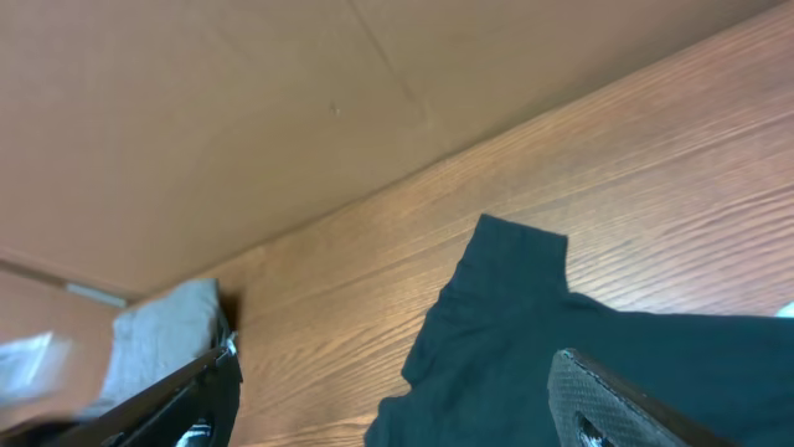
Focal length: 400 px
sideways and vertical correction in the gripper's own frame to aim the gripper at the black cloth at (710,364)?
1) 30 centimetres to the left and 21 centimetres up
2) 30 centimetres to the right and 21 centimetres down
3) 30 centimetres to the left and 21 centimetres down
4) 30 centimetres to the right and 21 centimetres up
2)
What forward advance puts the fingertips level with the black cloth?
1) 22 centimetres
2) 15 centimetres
1)
